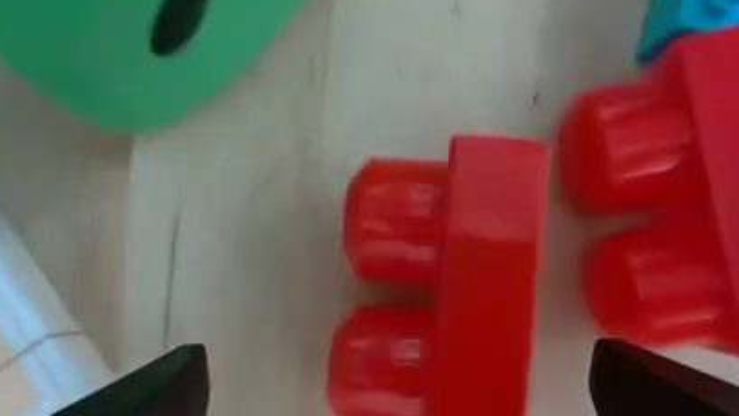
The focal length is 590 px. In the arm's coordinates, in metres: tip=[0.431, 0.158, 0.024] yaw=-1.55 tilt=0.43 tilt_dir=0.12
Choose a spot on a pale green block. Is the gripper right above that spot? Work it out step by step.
Pale green block: at (60, 8)
Where the gripper would land: (414, 373)
Gap right in the picture ~ -0.052 m
Gap up in the picture ~ 0.054 m
Picture right, in the arm's axes = (cos(yaw), sin(yaw)) = (cos(-1.55), sin(-1.55)) = (0.021, -1.000)
Picture up, in the arm's axes = (-sin(yaw), cos(yaw)) = (1.000, 0.021)
Move = gap right * picture right + gap up * picture up = -0.052 * (0.021, -1.000) + 0.054 * (1.000, 0.021) = (0.053, 0.053) m
Goal = tip + move = (0.431, 0.158) + (0.053, 0.053) = (0.484, 0.211) m
Length of the move = sqrt(0.053**2 + 0.053**2) = 0.075 m
Lined up (within 0.02 m)? 0.075 >= 0.02, so no
